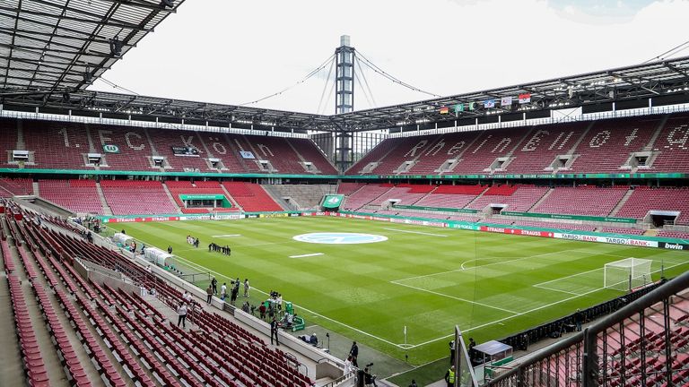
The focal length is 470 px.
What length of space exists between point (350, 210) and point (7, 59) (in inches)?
2021

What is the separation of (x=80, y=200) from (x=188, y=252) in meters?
29.8

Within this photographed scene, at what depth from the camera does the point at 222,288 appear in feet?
72.1

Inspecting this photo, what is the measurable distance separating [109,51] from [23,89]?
15.1 m

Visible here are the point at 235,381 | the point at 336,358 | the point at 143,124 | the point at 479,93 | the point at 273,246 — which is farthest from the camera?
the point at 143,124

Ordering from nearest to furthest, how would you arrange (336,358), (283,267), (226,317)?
(336,358) < (226,317) < (283,267)

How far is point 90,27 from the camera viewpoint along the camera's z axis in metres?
22.1

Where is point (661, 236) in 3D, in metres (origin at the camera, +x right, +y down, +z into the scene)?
(27.34, 3.75, 40.47)

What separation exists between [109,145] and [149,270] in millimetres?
48717

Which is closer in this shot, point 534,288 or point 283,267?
point 534,288

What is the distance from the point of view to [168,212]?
6131 cm

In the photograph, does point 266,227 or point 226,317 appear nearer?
point 226,317

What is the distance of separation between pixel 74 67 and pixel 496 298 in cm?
2786

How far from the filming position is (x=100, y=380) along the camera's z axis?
1016 cm

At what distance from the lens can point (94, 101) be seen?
5800 centimetres

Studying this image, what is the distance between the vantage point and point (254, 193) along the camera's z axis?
243ft

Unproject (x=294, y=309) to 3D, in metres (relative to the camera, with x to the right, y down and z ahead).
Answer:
(-2.29, 5.35, 21.61)

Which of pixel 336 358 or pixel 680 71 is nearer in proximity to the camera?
pixel 336 358

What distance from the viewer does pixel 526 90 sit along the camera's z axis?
166 ft

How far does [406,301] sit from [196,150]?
199 ft

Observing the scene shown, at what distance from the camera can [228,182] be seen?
74750mm

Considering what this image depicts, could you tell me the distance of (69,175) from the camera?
6384cm

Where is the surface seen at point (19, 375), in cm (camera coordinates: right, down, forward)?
(-638, 358, 920)
